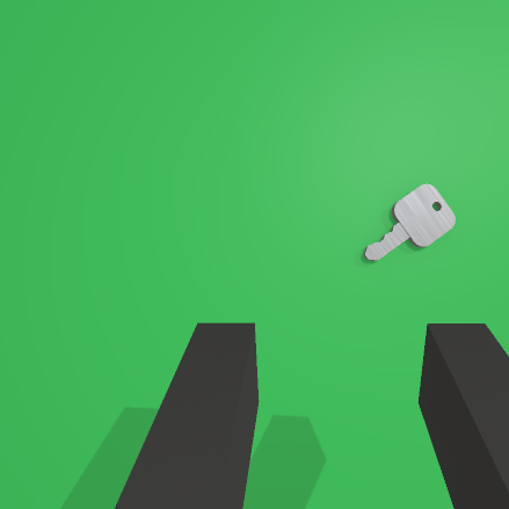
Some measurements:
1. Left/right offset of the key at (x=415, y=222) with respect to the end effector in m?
right 0.036 metres
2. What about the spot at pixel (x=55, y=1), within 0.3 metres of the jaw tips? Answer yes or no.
yes
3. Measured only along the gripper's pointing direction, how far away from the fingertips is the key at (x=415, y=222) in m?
around 0.079 metres
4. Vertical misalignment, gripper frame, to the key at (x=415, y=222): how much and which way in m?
up 0.008 metres
